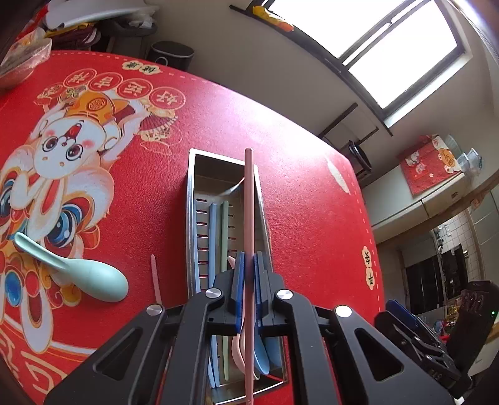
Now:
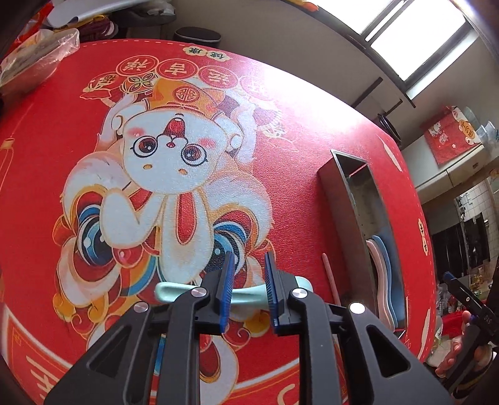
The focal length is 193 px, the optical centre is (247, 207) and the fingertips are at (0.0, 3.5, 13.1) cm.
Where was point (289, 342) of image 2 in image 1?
[96, 327]
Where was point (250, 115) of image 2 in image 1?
[138, 122]
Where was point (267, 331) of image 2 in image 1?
[77, 305]
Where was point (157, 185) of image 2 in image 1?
[44, 172]
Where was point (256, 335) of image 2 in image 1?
[68, 304]
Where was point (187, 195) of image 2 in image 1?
[57, 181]
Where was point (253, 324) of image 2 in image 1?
[67, 293]
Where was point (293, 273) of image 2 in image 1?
[111, 261]
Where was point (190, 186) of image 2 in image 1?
[61, 175]
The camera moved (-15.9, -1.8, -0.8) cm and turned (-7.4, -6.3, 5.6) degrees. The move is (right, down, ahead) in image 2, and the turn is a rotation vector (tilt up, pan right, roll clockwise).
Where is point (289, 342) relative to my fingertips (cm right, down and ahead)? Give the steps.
Match in image 1: (96, 327)
Lens distortion: too large to triangulate
Estimated depth ≈ 15.0 cm
Right of the camera ≈ 4.1 cm
Down from the camera ≈ 13.1 cm
From the fingertips = (right, down, depth) − fingertips = (4.1, 13.1, 15.0) − (0.0, 3.5, 13.1) = (4.1, 9.6, 1.9) cm
Between the fingers? no
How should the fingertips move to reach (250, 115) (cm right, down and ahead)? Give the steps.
Match in image 1: (138, 122)
Lens distortion: too large to triangulate
Estimated depth ≈ 24.8 cm
Right of the camera ≈ 0.4 cm
Down from the camera ≈ -12.8 cm
From the fingertips = (right, down, depth) − fingertips = (0.4, -12.8, 24.8) − (0.0, 3.5, 13.1) = (0.4, -16.3, 11.7) cm
Between the fingers? no
